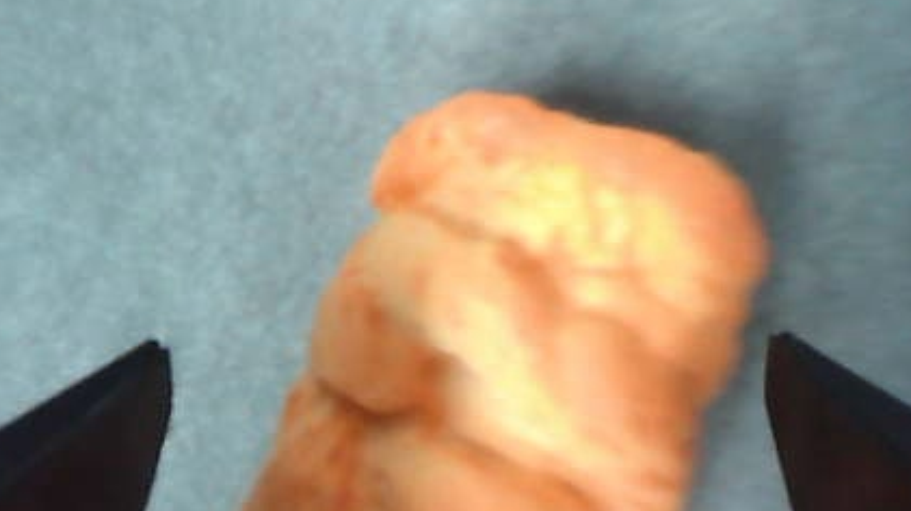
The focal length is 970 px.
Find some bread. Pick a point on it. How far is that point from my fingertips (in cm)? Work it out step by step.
Where the fingertips would meet: at (475, 369), depth ~ 12.3 cm
Bread: at (516, 377), depth ~ 11.9 cm
Forward = object depth - fingertip depth = 11.9 - 12.3 = -0.4 cm
Right of the fingertips ~ 0.5 cm
Down from the fingertips ~ 0.0 cm
Total distance = sqrt(forward**2 + right**2 + down**2) = sqrt((-0.4)**2 + 0.5**2 + 0.0**2) = 0.6 cm
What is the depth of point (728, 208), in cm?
12.7
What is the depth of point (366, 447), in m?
0.12
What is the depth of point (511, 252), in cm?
12.5
